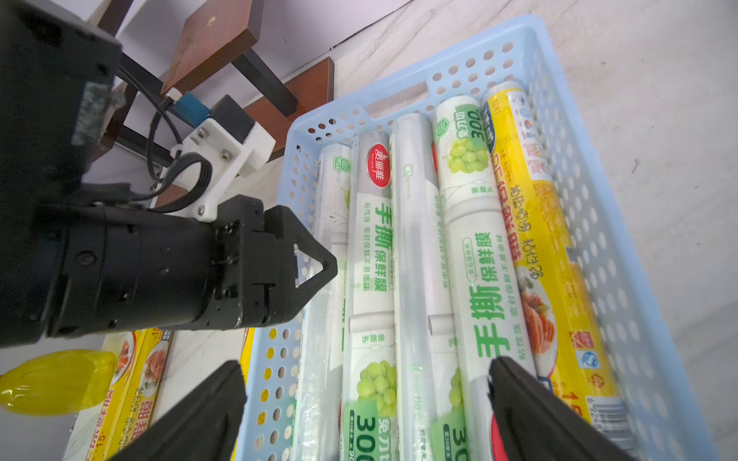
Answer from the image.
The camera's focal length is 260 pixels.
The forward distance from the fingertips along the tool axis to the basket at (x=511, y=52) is 0.20 metres.
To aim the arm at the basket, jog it 0.13 metres to the right and 0.11 metres up.
